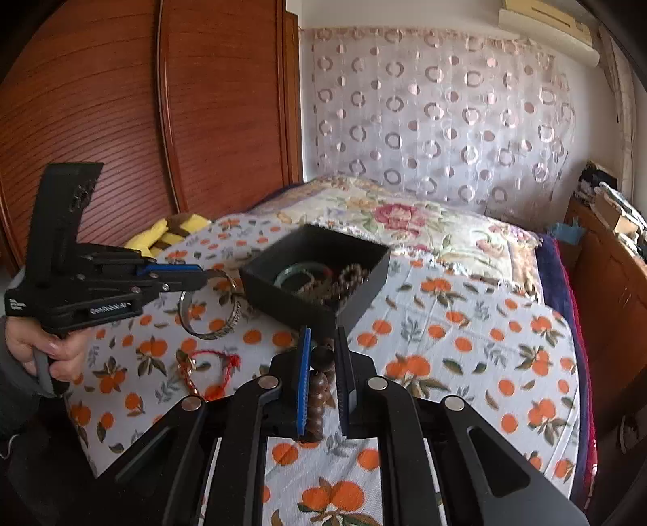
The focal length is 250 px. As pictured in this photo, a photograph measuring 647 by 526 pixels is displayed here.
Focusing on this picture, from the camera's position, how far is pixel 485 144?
1415mm

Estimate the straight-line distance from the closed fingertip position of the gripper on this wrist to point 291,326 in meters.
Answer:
0.138

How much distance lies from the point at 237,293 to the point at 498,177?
2.055 meters

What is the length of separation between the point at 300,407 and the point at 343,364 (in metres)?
0.024

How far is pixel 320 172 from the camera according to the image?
2294 millimetres

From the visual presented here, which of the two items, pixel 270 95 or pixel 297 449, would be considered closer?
pixel 297 449

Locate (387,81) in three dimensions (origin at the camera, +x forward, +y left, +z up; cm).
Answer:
(151.1, -52.1, 153.9)

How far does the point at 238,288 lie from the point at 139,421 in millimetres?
213

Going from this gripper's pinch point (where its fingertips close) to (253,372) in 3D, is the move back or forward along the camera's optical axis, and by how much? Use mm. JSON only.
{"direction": "forward", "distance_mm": 92}

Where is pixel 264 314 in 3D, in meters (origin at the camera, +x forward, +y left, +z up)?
(0.283, 0.067, -0.049)

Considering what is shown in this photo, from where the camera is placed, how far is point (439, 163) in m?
1.709

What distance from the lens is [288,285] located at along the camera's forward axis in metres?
0.319

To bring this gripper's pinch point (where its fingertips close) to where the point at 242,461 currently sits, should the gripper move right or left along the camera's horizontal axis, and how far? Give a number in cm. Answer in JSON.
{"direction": "left", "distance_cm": 2.1}

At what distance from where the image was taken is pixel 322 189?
131.0 cm

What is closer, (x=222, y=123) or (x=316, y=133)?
(x=222, y=123)

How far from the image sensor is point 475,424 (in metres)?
0.054

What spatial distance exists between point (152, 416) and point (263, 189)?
1.254 metres

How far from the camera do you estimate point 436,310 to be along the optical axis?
27.8 cm

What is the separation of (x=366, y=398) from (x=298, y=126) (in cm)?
244.6

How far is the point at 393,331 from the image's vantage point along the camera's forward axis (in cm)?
25.7

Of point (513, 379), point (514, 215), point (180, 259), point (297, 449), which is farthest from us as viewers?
point (514, 215)

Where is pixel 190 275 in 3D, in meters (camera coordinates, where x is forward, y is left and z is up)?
(0.186, 0.109, -0.002)

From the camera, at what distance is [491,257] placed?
832 mm

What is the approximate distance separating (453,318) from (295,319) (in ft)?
0.602

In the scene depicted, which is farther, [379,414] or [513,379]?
[513,379]

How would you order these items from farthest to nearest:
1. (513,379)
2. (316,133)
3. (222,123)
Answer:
(316,133) > (222,123) > (513,379)

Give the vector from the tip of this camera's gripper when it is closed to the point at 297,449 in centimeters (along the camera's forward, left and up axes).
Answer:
(3.2, 2.0, -10.3)
